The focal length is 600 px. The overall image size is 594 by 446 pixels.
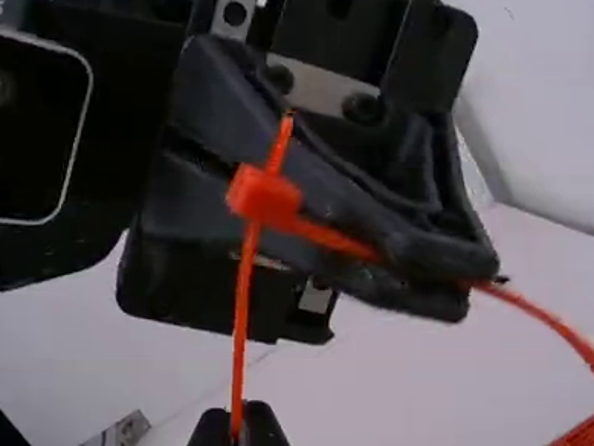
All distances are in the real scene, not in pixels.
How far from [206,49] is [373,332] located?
722 millimetres

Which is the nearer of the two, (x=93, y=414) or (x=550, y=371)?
(x=550, y=371)

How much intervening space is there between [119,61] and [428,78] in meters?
0.078

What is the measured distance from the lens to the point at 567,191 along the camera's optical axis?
0.799 meters

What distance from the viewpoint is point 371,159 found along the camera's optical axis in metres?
0.136

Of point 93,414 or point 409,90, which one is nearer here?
point 409,90

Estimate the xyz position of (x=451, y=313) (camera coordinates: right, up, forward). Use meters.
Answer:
(0.020, -0.012, 0.083)

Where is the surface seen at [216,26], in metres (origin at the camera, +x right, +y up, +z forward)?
(-0.020, 0.049, 0.149)

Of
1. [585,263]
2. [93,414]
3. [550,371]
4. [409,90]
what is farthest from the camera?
[93,414]

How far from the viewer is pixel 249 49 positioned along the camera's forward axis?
0.131 metres

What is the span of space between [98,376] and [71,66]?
2.617 ft

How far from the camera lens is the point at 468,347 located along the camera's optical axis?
0.696 m

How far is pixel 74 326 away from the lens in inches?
32.29

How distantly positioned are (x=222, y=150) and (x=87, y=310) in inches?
30.32

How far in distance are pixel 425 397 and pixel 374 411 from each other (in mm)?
60

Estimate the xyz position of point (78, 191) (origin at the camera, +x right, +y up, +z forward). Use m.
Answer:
(-0.060, 0.009, 0.160)

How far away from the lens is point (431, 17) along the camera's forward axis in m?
0.148

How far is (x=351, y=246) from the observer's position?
0.085 meters

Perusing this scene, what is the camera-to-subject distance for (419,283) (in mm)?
82

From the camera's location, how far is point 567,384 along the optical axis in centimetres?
58.4

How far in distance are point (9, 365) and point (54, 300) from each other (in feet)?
0.387

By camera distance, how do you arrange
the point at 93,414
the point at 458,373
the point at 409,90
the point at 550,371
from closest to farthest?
the point at 409,90 → the point at 550,371 → the point at 458,373 → the point at 93,414
